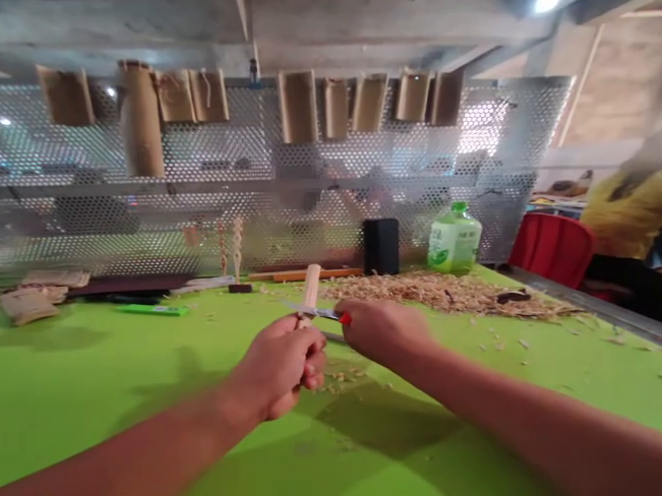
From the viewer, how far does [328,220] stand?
1.50 m

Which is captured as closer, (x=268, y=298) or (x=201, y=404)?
(x=201, y=404)

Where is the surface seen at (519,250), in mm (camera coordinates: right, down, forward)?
(996, 36, 1854)

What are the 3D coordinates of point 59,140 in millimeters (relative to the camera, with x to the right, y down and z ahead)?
(-5449, -2841, 6380)

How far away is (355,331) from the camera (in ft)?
1.11

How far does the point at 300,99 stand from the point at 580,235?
4.806 ft

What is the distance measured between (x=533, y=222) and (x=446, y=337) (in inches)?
59.76

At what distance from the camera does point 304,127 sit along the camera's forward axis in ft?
2.13

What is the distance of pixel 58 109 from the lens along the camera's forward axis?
532 millimetres

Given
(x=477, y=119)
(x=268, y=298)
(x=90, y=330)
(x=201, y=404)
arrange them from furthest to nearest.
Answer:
(x=477, y=119)
(x=268, y=298)
(x=90, y=330)
(x=201, y=404)

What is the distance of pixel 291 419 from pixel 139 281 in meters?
0.58

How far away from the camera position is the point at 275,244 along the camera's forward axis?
0.92 metres

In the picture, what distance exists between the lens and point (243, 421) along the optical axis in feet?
0.72

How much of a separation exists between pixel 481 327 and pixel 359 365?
231 mm

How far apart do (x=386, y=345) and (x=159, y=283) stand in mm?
582

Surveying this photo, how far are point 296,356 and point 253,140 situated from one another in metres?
4.76

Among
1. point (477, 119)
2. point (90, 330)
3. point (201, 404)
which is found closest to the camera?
point (201, 404)

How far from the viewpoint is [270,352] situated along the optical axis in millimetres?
259

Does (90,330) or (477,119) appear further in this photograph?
(477,119)

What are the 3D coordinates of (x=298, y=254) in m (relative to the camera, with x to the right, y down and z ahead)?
(-0.092, 0.027, 0.894)

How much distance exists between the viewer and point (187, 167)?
23.766ft

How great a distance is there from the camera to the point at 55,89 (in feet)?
1.72
